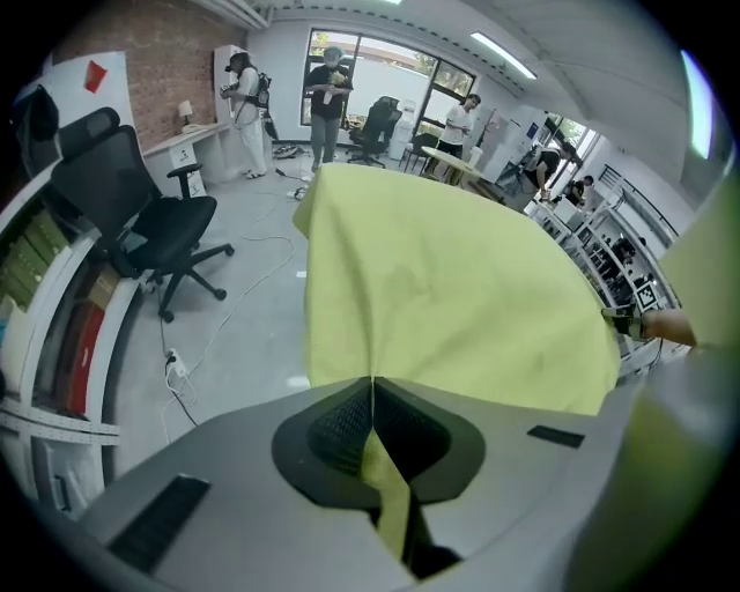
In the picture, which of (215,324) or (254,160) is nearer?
(215,324)

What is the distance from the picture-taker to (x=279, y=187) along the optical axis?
2597 mm

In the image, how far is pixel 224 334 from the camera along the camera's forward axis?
3.895 ft

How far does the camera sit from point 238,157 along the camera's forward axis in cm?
249.4

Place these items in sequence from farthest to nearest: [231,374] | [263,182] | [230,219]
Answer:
[263,182]
[230,219]
[231,374]

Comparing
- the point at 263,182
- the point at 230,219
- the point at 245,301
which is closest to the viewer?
the point at 245,301

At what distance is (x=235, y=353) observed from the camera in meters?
1.14

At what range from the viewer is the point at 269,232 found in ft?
6.37

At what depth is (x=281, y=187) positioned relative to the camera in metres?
2.61

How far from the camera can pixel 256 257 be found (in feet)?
5.55

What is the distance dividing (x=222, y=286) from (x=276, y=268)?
0.58m

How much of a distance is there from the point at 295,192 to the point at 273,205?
447mm

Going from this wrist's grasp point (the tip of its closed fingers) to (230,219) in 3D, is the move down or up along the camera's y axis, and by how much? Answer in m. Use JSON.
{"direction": "up", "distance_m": 1.100}

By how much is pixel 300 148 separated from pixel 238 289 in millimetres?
4720

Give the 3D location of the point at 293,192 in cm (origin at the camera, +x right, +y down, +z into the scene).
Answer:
(-144.7, -168.7, 254.1)

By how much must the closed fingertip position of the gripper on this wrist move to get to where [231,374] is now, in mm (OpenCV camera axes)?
(-1131, 555, 936)

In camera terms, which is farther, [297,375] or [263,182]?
[263,182]

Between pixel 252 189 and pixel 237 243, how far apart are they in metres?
1.53

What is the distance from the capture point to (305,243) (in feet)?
6.43

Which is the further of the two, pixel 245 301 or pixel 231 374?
pixel 245 301

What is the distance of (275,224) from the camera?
2044 millimetres

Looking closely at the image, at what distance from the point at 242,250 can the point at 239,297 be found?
0.67m

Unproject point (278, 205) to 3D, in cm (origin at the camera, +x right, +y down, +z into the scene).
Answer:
(-153.6, -133.6, 229.2)

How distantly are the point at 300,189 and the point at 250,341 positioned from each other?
8.282ft

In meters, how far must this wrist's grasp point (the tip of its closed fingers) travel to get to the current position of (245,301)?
1.79

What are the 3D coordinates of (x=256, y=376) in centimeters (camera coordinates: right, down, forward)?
(-92.4, 61.5, 109.5)
